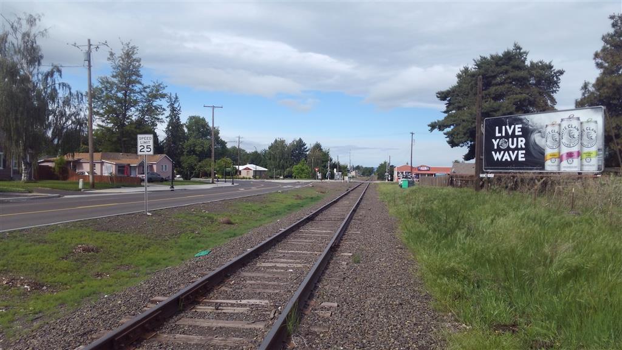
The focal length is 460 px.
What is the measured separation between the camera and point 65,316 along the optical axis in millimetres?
6270

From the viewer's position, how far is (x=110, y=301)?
6.85 m

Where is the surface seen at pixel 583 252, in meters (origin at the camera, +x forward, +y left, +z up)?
(7.66, -4.54, -1.29)

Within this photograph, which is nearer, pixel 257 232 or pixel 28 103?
pixel 257 232

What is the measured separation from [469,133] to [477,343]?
48117 millimetres

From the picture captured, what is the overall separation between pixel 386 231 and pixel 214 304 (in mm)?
9128

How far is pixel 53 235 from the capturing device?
11227mm

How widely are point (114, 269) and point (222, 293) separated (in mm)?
3600

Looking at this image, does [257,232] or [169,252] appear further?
[257,232]

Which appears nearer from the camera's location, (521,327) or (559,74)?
(521,327)

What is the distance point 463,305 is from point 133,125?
70902 millimetres

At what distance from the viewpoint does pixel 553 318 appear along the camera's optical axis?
205 inches

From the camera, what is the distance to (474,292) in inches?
257

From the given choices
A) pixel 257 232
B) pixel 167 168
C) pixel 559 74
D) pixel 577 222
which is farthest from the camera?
pixel 167 168

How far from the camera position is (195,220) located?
1691cm

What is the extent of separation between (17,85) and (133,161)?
98.1 ft

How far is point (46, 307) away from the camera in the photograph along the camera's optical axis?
22.3 feet

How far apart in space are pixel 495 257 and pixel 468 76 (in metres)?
48.7

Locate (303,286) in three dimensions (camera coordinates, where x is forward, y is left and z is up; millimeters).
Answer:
(6992, 116, -1698)

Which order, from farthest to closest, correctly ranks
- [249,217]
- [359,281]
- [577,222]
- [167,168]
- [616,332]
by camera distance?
1. [167,168]
2. [249,217]
3. [577,222]
4. [359,281]
5. [616,332]

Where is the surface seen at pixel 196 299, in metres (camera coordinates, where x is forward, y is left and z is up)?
(6.68, 1.67, -1.81)

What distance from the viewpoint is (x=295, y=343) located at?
507 centimetres

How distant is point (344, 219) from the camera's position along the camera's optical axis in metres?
18.1
